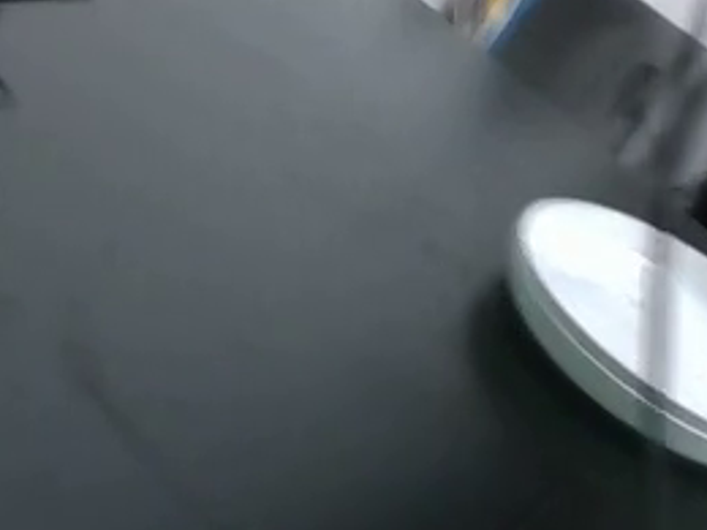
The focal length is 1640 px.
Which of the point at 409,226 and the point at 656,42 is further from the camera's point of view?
the point at 656,42

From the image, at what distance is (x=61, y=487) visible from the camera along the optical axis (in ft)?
1.771

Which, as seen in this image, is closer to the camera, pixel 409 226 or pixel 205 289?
pixel 205 289

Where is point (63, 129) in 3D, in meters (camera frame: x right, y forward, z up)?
(-0.132, 0.745, 0.062)

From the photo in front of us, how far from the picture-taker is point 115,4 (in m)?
0.895

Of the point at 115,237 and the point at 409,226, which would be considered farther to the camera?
the point at 409,226

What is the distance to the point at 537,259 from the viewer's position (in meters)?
0.836

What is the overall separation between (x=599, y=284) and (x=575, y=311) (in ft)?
0.179

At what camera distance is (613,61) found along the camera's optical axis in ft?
5.339

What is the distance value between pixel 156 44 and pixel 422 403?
28.3 cm

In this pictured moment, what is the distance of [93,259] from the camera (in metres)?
0.665

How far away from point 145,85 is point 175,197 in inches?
3.98

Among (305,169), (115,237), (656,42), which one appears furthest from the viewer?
(656,42)

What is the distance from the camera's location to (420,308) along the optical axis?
2.541ft

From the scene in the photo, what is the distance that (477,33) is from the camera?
55.80 inches

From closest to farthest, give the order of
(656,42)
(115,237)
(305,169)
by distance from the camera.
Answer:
(115,237) < (305,169) < (656,42)

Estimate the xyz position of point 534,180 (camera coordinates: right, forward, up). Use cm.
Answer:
(10.7, 98.2, 5.0)

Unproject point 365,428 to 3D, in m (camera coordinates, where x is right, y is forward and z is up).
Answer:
(0.005, 0.663, -0.066)

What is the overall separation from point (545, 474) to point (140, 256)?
19.6 cm

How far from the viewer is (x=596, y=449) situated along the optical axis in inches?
29.31

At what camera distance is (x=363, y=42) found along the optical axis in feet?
3.376

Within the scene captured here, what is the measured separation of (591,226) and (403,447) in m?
0.299

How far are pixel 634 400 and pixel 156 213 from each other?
23.8 centimetres
